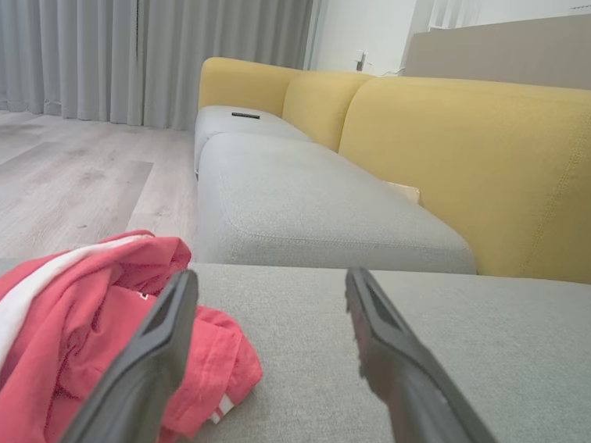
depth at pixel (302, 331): 14.1in
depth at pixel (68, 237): 48.7in
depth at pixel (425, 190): 43.8in
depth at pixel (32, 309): 6.6in
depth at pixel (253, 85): 110.8in
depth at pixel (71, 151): 88.6in
